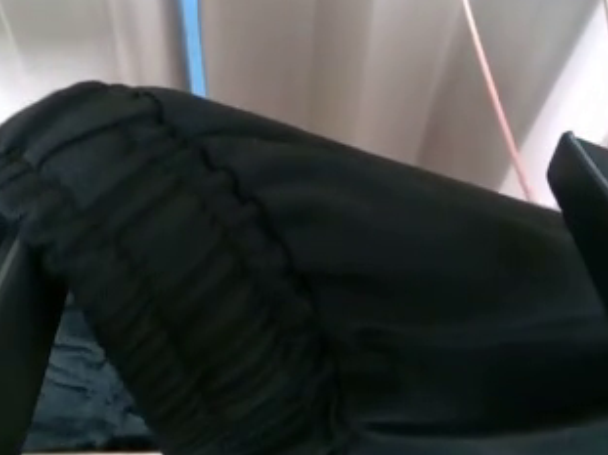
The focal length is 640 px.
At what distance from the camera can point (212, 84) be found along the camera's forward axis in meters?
0.77

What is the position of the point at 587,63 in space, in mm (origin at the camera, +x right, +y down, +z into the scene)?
(264, -153, 584)

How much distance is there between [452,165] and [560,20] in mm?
279

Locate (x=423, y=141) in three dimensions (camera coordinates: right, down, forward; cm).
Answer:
(16.0, -11.6, 84.6)

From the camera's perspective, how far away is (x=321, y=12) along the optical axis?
685 mm

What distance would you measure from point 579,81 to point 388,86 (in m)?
0.20

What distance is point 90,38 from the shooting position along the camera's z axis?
0.78 metres

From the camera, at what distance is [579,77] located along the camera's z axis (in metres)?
0.60

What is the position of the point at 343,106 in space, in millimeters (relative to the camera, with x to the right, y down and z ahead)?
(47, -146, 751)

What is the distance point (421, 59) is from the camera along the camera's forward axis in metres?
0.69

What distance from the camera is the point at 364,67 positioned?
67.8cm

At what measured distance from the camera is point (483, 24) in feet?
2.04

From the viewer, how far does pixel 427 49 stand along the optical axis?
26.68 inches

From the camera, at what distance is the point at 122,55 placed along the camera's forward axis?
31.93 inches
